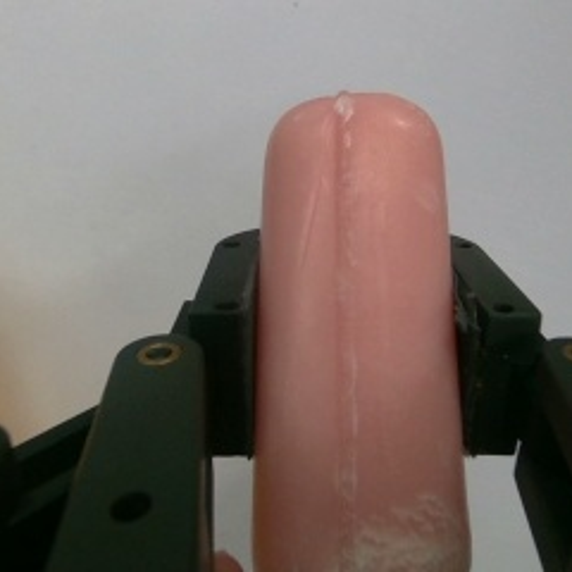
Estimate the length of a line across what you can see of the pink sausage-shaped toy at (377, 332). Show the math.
Physical size: about 3.1 cm
Opposite edges: (258, 332), (451, 332)
Size in pixels = 451 - 258 = 193 px
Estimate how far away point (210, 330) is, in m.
0.080
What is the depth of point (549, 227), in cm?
24.5
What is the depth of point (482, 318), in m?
0.080
